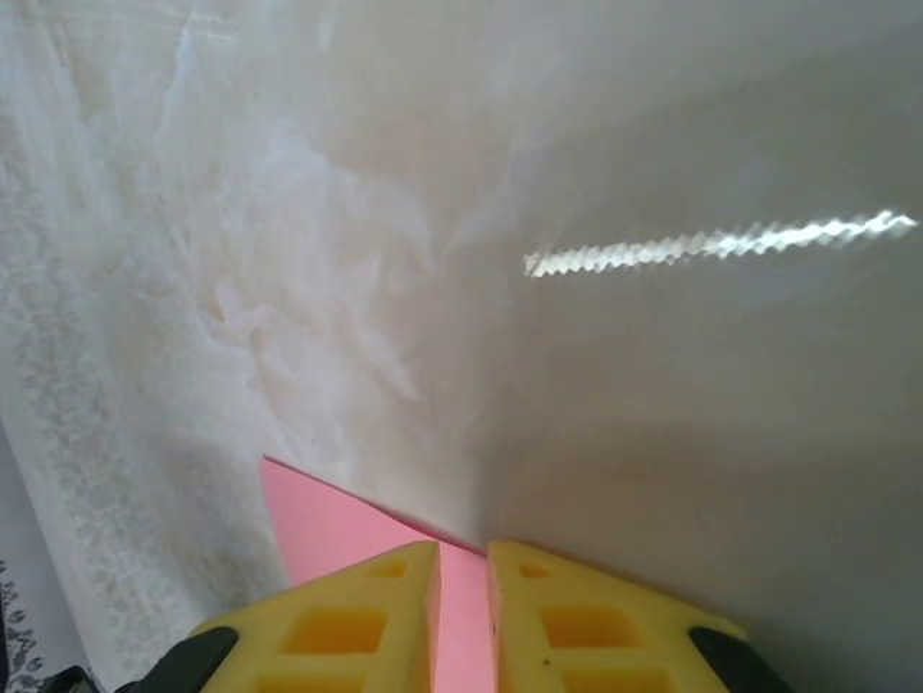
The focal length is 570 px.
How far left or right of the fingertips is the pink paper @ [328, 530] in cm? Positive means left.

3.2

Tell me the along-axis distance from the gripper's tips to the pink paper. Answer in cm.

3.5

